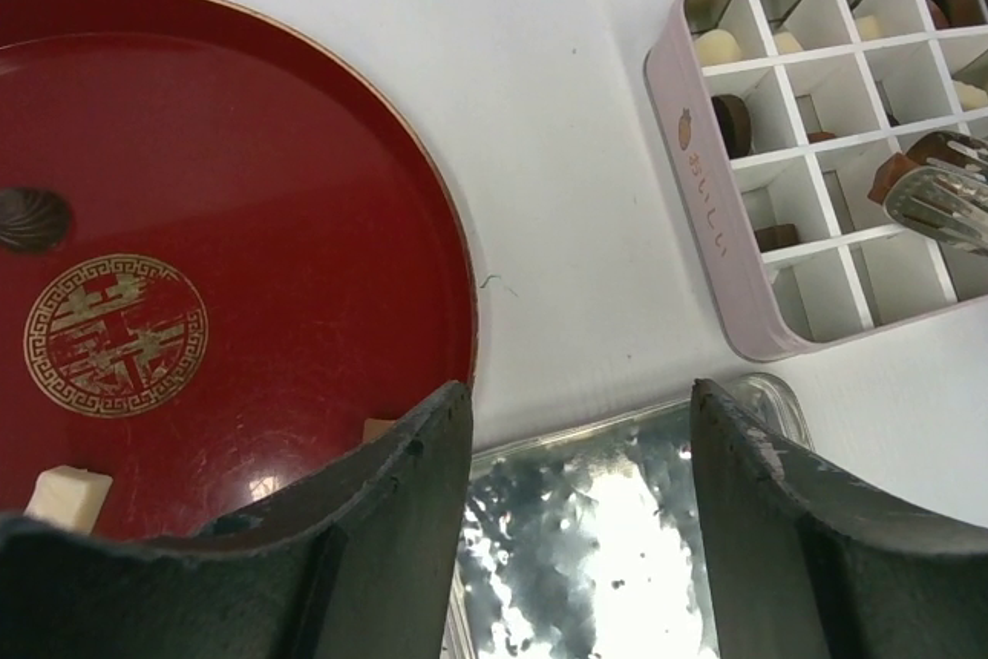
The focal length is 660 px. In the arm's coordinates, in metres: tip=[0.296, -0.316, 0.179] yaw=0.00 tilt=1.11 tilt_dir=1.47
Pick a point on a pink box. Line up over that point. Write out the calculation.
Pink box: at (709, 189)
Where the gripper would land: (510, 425)
Gap right in the image ~ 0.090 m
Gap up in the image ~ 0.110 m
Image right, in the arm's axes = (cos(yaw), sin(yaw)) = (cos(0.00), sin(0.00)) = (1.000, 0.000)
Image up, in the arm's axes = (-sin(yaw), cos(yaw)) = (0.000, 1.000)
Move = gap right * image right + gap up * image up = 0.090 * (1.000, 0.000) + 0.110 * (0.000, 1.000) = (0.090, 0.110) m
Target = tip + move = (0.296, -0.316) + (0.090, 0.110) = (0.386, -0.206) m
Distance to move = sqrt(0.090**2 + 0.110**2) = 0.142 m
Lined up before moving (within 0.02 m)? 0.142 >= 0.02, so no
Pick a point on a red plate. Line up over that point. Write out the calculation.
Red plate: at (235, 173)
Where the gripper would land: (510, 425)
Gap right in the image ~ -0.128 m
Gap up in the image ~ 0.113 m
Image right, in the arm's axes = (cos(yaw), sin(yaw)) = (cos(0.00), sin(0.00)) = (1.000, 0.000)
Image up, in the arm's axes = (-sin(yaw), cos(yaw)) = (0.000, 1.000)
Move = gap right * image right + gap up * image up = -0.128 * (1.000, 0.000) + 0.113 * (0.000, 1.000) = (-0.128, 0.113) m
Target = tip + move = (0.296, -0.316) + (-0.128, 0.113) = (0.168, -0.203) m
Distance to move = sqrt((-0.128)**2 + 0.113**2) = 0.171 m
Lined up before moving (within 0.02 m)? 0.171 >= 0.02, so no
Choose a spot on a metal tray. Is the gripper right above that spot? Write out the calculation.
Metal tray: at (601, 557)
Where the gripper would land: (510, 425)
Gap right in the image ~ 0.043 m
Gap up in the image ~ -0.060 m
Image right, in the arm's axes = (cos(yaw), sin(yaw)) = (cos(0.00), sin(0.00)) = (1.000, 0.000)
Image up, in the arm's axes = (-sin(yaw), cos(yaw)) = (0.000, 1.000)
Move = gap right * image right + gap up * image up = 0.043 * (1.000, 0.000) + (-0.060) * (0.000, 1.000) = (0.043, -0.060) m
Target = tip + move = (0.296, -0.316) + (0.043, -0.060) = (0.339, -0.376) m
Distance to move = sqrt(0.043**2 + (-0.060)**2) = 0.074 m
Lined up (within 0.02 m)? 0.074 >= 0.02, so no
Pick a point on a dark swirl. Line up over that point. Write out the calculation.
Dark swirl: at (26, 218)
Where the gripper would land: (510, 425)
Gap right in the image ~ -0.201 m
Gap up in the image ~ 0.082 m
Image right, in the arm's axes = (cos(yaw), sin(yaw)) = (cos(0.00), sin(0.00)) = (1.000, 0.000)
Image up, in the arm's axes = (-sin(yaw), cos(yaw)) = (0.000, 1.000)
Move = gap right * image right + gap up * image up = -0.201 * (1.000, 0.000) + 0.082 * (0.000, 1.000) = (-0.201, 0.082) m
Target = tip + move = (0.296, -0.316) + (-0.201, 0.082) = (0.095, -0.234) m
Distance to move = sqrt((-0.201)**2 + 0.082**2) = 0.217 m
Lined up before moving (within 0.02 m)? 0.217 >= 0.02, so no
